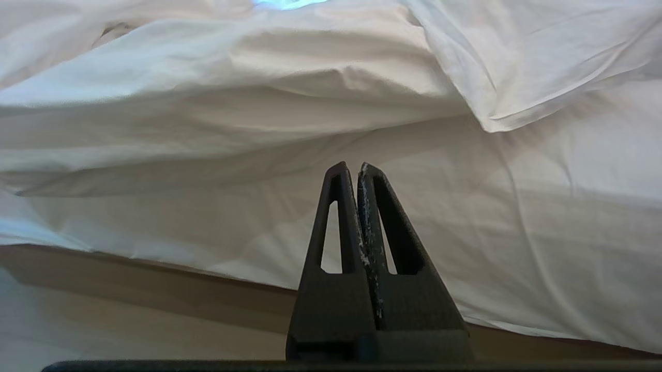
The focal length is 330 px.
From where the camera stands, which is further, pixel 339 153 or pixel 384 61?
pixel 339 153

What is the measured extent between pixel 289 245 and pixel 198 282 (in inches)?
17.25

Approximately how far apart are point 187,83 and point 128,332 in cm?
78.9

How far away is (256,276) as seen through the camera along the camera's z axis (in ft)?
1.737

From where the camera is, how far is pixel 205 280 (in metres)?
0.793

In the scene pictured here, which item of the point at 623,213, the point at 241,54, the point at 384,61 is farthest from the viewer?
the point at 623,213

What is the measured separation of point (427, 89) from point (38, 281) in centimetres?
108.5

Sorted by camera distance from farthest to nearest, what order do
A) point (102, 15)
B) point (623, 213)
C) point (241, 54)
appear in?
point (102, 15) → point (623, 213) → point (241, 54)

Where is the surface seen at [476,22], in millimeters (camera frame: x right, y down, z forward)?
(153, -177, 356)

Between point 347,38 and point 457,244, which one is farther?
point 457,244

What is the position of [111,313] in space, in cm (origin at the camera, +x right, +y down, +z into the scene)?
(-55.9, 31.7, 83.9)

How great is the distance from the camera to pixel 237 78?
26.0 cm

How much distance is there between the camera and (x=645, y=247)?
1.203ft

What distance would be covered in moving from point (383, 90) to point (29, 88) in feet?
0.962

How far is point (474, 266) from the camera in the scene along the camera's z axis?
426 millimetres

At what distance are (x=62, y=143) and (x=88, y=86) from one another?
0.060 metres

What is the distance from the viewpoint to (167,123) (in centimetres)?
28.5

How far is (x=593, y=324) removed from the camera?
42.6cm

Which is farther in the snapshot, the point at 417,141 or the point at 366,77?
the point at 417,141

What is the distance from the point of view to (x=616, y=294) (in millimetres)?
394

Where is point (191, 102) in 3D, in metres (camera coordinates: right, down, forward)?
(-0.117, -0.071, 0.274)

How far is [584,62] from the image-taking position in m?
0.350

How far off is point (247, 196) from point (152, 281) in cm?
52.0
